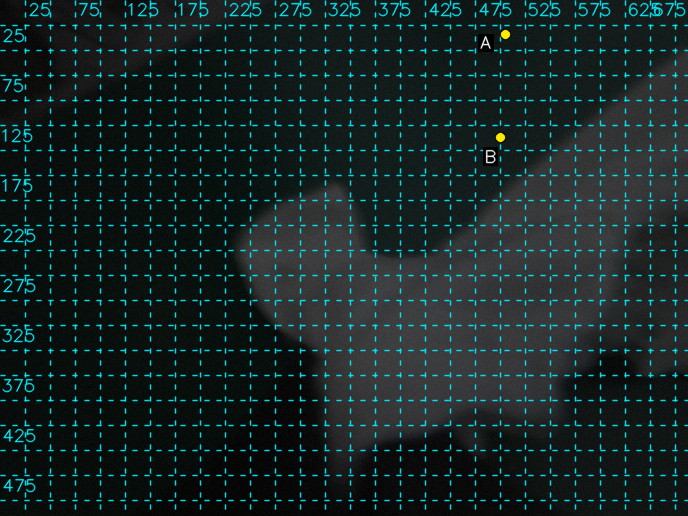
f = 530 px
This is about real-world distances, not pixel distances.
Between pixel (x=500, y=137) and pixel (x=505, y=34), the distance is 4.0 inches.
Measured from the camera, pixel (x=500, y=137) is 17.6 inches away.
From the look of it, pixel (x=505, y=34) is 18.8 inches from the camera.
